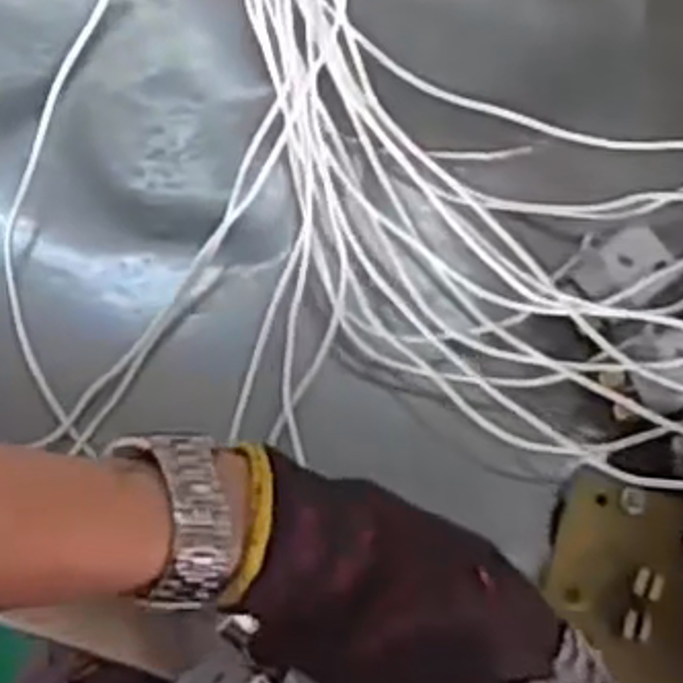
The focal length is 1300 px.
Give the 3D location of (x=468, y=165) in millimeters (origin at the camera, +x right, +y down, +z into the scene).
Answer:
(57, -80, 609)

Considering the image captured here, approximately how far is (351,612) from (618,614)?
0.552 feet

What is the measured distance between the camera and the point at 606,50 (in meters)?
0.629

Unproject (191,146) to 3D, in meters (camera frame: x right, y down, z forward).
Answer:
(-0.068, -0.088, 0.588)

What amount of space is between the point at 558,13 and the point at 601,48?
2.7 cm

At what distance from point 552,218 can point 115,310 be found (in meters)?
0.198

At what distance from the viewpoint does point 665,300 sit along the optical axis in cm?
57.5

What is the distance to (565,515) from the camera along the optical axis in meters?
0.551

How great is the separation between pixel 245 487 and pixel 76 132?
247mm

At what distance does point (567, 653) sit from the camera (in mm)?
457

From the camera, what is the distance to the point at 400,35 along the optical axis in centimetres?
62.9

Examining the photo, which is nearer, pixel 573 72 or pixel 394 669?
pixel 394 669

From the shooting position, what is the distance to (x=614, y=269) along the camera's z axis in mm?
572

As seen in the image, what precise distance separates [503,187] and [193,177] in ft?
0.460

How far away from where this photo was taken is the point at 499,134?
61.6 centimetres

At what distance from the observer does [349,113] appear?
560mm

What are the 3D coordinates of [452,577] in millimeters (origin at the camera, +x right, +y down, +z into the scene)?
(35, 76, 425)

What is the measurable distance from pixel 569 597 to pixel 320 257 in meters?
0.170

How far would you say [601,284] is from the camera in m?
0.568
